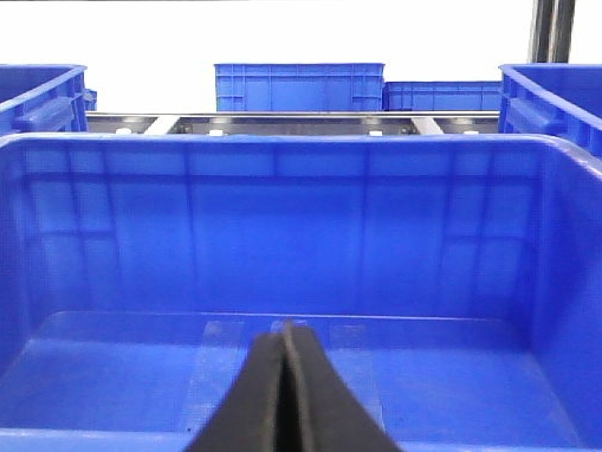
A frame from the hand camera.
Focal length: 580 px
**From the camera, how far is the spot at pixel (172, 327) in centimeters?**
From where the picture was taken, the spot at pixel (172, 327) is about 49.2 centimeters away.

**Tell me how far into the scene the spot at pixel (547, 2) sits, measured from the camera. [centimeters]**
Relative to the camera, the spot at pixel (547, 2) sits at a depth of 190.5 centimeters.

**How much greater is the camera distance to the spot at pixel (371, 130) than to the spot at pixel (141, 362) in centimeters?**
From the viewpoint, the spot at pixel (371, 130) is farther than the spot at pixel (141, 362) by approximately 68.2 centimeters.

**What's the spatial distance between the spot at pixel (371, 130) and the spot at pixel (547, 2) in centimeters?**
From the spot at pixel (371, 130) to the spot at pixel (547, 2) it is 113.7 centimeters.

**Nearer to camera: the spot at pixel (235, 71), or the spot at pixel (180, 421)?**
From the camera's viewpoint, the closer of the spot at pixel (235, 71) and the spot at pixel (180, 421) is the spot at pixel (180, 421).

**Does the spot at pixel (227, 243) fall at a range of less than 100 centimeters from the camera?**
Yes.

